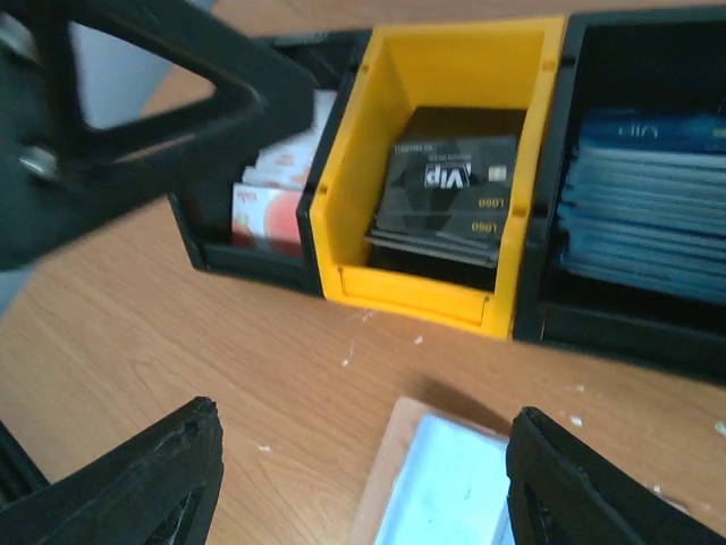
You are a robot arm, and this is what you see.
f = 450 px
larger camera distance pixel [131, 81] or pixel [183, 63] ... pixel [131, 81]
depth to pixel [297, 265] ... 0.293 m
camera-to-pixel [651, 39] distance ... 0.237 m
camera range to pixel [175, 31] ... 0.092 m
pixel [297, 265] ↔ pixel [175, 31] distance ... 0.206 m
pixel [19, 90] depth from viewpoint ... 0.084 m
